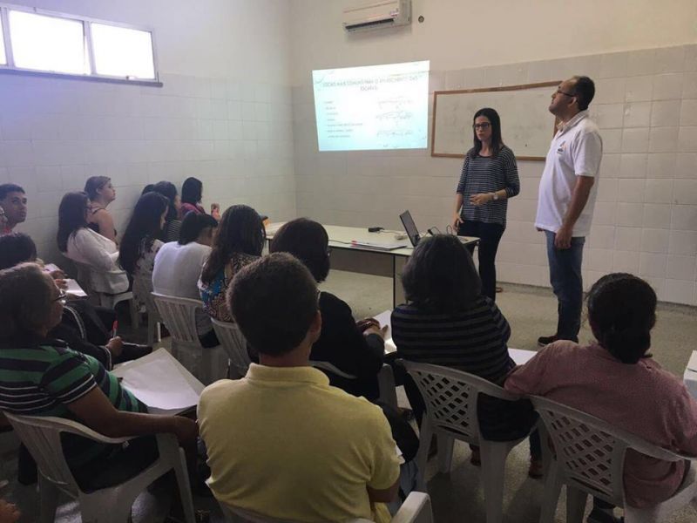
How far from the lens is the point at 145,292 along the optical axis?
11.4 feet

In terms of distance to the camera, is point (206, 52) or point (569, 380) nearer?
point (569, 380)

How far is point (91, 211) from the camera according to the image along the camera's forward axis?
3.87m

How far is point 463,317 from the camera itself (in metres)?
1.65

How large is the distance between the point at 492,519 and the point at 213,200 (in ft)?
14.1

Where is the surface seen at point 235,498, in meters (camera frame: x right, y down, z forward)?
(-0.22, 0.46, 1.04)

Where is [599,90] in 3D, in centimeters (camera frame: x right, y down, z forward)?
(198, -135, 416)

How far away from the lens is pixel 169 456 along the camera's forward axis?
1663 millimetres

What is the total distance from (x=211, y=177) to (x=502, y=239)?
290 centimetres

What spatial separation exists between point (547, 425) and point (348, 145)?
15.0 feet

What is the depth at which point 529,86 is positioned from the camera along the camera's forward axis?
447 centimetres

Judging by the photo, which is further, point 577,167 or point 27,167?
point 27,167

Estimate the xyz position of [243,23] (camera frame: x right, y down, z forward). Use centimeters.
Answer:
(-107, -242, 539)

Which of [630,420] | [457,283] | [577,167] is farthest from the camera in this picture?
[577,167]

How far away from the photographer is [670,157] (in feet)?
13.1

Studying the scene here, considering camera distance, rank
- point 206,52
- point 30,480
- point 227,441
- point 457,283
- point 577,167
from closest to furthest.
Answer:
point 227,441, point 457,283, point 30,480, point 577,167, point 206,52

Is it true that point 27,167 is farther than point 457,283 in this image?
Yes

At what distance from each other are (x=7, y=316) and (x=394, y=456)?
1081 mm

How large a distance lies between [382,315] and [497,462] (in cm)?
83

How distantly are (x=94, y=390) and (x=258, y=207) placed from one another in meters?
4.52

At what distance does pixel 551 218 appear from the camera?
10.4 feet

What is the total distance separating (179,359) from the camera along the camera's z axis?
263cm

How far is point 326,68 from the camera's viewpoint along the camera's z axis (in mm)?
5715
